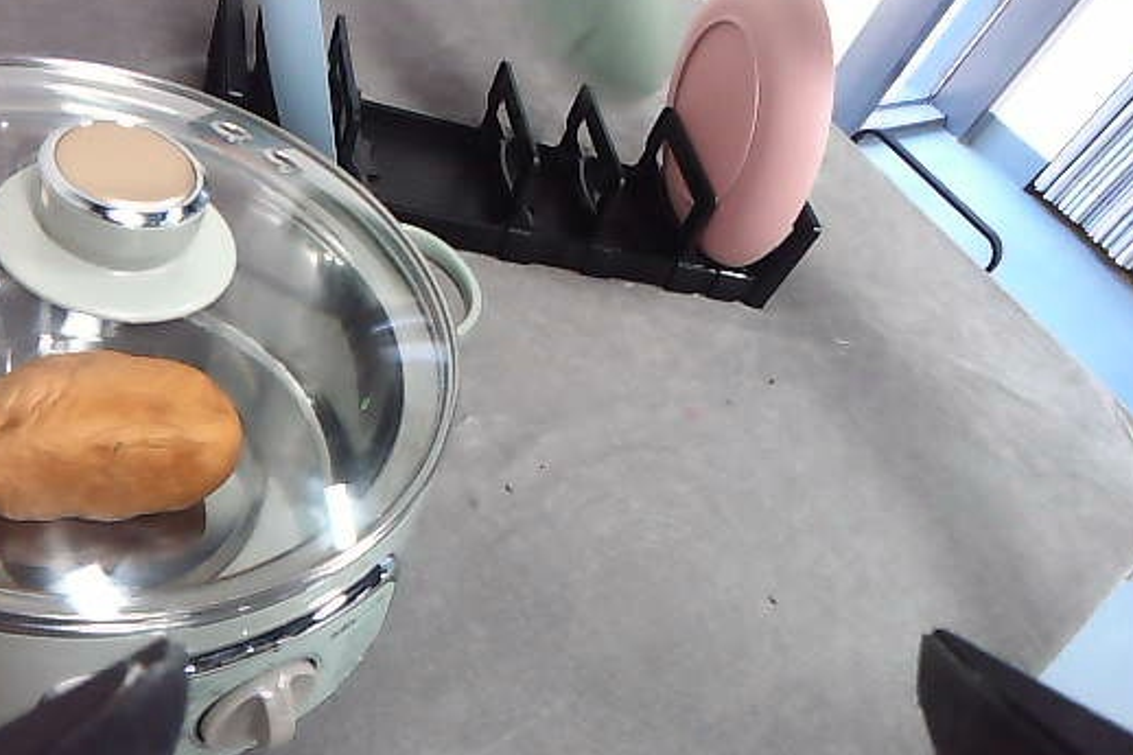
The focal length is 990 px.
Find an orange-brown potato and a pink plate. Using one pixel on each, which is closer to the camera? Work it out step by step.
Orange-brown potato: pixel (101, 434), depth ≈ 34.6 cm
Pink plate: pixel (753, 95), depth ≈ 63.6 cm
Compare the depths: 34.6 < 63.6
Closer: orange-brown potato
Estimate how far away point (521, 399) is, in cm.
59.2
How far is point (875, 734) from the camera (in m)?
0.54
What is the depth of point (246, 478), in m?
0.43
